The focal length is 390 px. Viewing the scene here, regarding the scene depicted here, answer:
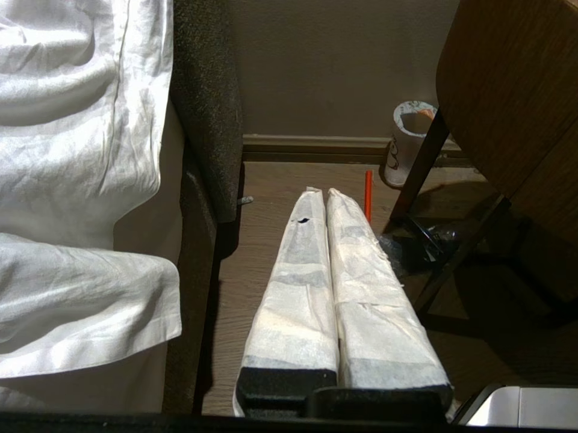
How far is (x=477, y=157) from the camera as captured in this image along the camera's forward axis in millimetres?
377

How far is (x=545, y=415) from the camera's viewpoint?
0.424m

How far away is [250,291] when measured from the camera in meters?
0.821

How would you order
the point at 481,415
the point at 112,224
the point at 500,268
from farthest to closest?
the point at 500,268, the point at 481,415, the point at 112,224

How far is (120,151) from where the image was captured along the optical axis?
24.8cm

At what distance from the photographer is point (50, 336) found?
205 mm

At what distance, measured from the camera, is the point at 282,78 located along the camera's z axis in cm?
77.6

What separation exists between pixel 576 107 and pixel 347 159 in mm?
698

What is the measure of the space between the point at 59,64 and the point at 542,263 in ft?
2.933

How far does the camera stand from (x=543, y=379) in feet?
2.277

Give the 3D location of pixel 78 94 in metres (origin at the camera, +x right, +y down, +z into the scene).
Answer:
(-0.127, -0.074, 0.236)

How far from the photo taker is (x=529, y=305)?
2.478 ft

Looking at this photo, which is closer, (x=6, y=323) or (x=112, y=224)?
(x=6, y=323)

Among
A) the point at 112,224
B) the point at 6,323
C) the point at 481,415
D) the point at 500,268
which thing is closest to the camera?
the point at 6,323

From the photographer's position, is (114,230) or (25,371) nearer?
(25,371)

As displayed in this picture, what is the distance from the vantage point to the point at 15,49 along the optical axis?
0.206 metres

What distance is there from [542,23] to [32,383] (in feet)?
1.281

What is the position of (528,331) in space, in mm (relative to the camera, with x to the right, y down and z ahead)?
(458, 219, 736)

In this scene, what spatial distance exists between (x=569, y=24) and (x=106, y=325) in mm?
341

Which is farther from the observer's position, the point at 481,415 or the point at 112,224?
the point at 481,415

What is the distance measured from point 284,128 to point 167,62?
617mm

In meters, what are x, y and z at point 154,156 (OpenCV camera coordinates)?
(-0.094, -0.043, 0.276)

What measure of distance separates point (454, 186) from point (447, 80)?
57.3cm
